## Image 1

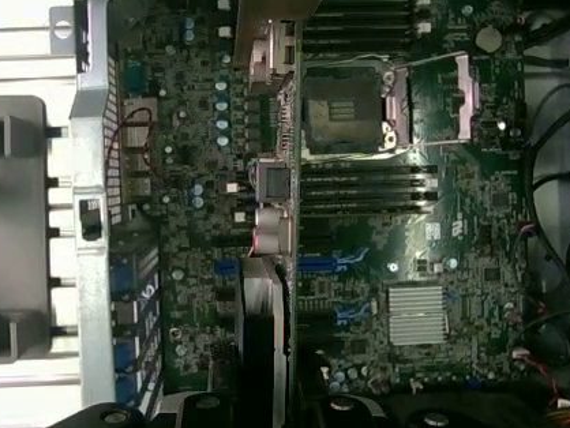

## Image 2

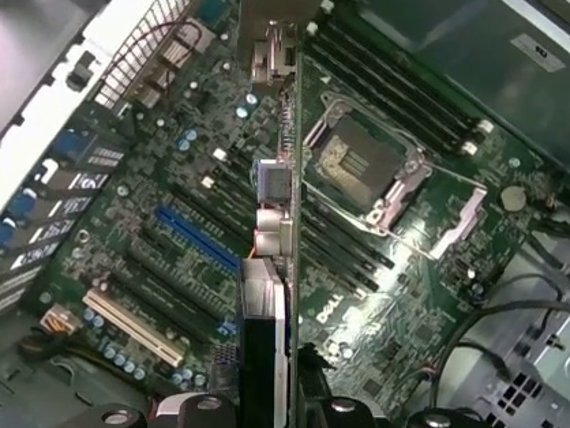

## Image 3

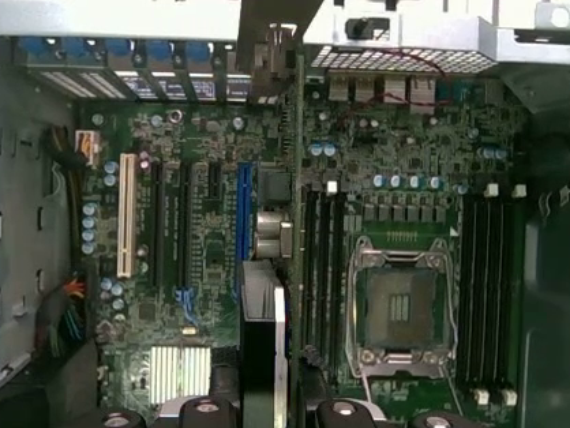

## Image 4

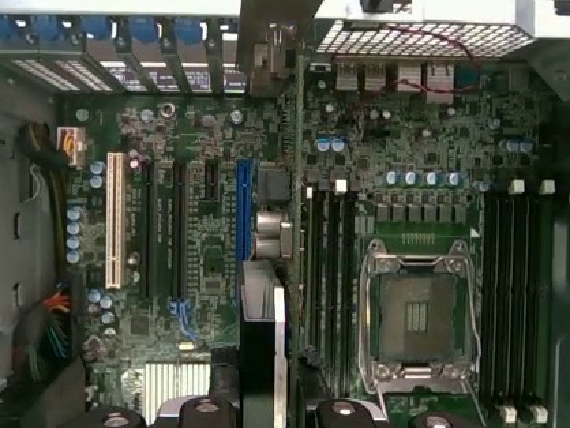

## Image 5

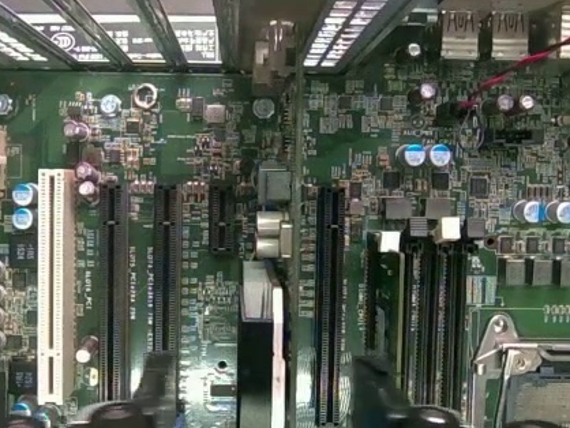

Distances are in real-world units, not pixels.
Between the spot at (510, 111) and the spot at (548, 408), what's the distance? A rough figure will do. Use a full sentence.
The direct distance between the spot at (510, 111) and the spot at (548, 408) works out to 0.12 m.
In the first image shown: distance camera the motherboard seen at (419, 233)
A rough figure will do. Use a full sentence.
The motherboard seen at (419, 233) appears at a camera distance of 0.42 m.
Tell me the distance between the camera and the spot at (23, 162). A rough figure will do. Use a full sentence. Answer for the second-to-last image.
The distance between the camera and the spot at (23, 162) comes out to 0.29 m.
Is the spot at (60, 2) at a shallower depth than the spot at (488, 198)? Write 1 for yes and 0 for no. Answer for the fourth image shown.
1
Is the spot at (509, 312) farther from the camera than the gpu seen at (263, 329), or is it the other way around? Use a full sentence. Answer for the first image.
From the camera's viewpoint, the farther of the spot at (509, 312) and the gpu seen at (263, 329) is the spot at (509, 312).
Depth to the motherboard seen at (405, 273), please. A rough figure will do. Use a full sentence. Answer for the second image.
In camera coordinates, the motherboard seen at (405, 273) has a depth of 0.42 m.
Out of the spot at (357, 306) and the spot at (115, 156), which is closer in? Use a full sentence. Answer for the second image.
In the depth comparison of the spot at (357, 306) and the spot at (115, 156), the closer one is the spot at (115, 156).
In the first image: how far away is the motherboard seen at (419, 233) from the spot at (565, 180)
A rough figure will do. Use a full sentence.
The distance from the spot at (565, 180) to the motherboard seen at (419, 233) is 0.13 m.
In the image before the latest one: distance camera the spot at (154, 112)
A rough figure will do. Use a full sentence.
The spot at (154, 112) appears at a camera distance of 0.34 m.
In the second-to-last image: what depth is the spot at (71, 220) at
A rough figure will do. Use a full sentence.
From the lens, the spot at (71, 220) is about 0.33 m away.
